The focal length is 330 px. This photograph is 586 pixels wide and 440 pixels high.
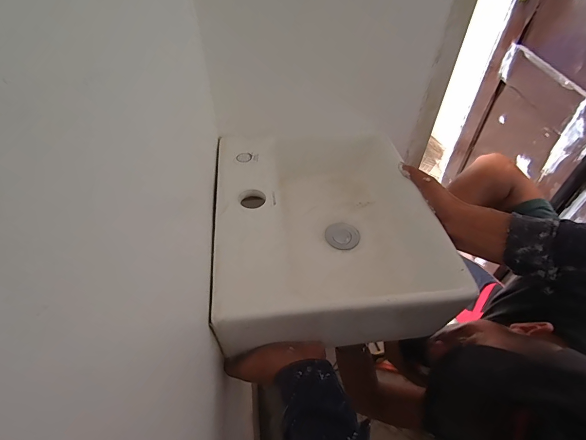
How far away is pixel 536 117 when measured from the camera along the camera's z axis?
1081mm

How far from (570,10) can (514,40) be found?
17.2cm

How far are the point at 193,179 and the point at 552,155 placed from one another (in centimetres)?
111.7

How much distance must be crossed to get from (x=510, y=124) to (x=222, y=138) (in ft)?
3.74

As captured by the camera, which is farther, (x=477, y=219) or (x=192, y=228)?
(x=192, y=228)

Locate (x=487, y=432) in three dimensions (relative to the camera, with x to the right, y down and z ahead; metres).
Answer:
(0.262, 0.286, 0.446)

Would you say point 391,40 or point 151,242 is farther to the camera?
point 391,40

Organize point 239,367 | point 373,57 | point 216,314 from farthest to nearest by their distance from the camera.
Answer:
point 373,57 > point 239,367 > point 216,314

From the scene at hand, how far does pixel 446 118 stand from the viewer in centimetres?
172.1

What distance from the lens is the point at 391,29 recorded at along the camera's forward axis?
0.54m

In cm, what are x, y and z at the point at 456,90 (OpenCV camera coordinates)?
(77.3, -61.4, 157.2)

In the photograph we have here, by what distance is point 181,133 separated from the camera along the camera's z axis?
1.535 feet

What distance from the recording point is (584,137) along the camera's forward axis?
2.986 feet

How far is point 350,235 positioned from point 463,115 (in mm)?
1357

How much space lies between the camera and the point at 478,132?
139.8 centimetres

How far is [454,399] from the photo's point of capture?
0.48 m

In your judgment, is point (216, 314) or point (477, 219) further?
point (477, 219)

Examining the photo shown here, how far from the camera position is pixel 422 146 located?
0.65m

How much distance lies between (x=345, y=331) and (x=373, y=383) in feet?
1.16

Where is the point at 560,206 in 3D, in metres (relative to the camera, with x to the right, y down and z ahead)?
(0.841, -0.044, 1.042)

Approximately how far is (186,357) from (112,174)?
289 mm

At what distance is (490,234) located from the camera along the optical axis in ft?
1.33

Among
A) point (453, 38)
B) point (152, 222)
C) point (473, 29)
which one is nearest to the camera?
point (152, 222)
